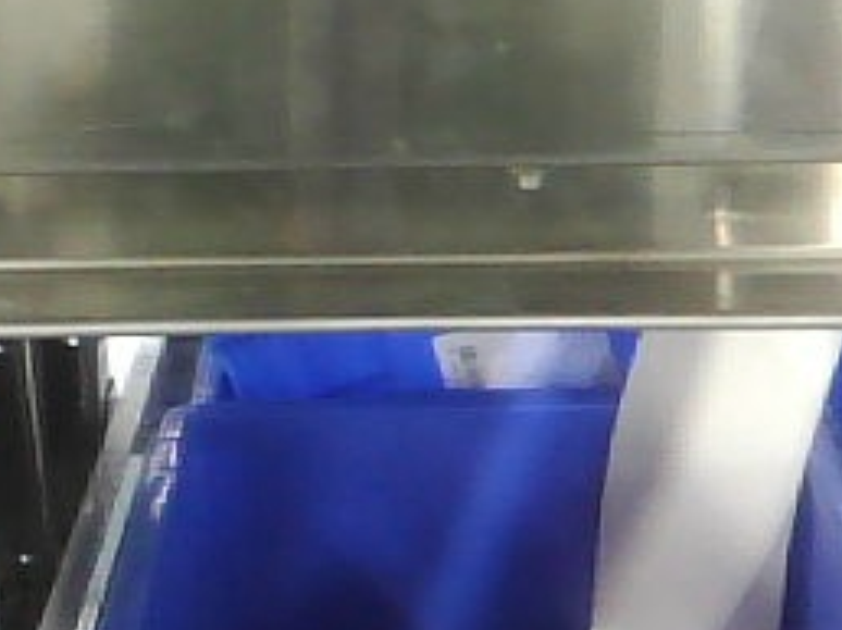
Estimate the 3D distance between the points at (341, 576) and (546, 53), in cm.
68.9
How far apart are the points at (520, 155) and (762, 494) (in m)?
0.605
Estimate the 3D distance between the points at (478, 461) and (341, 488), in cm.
7.8
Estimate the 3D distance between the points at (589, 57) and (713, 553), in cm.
63.8
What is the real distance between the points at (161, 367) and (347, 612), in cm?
49.2
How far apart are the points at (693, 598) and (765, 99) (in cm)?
65.2
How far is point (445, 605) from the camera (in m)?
0.905
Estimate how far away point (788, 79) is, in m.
0.270
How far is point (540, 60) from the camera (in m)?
0.271
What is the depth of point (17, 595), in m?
1.279
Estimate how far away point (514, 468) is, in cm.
88.3
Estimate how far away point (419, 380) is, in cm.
93.1
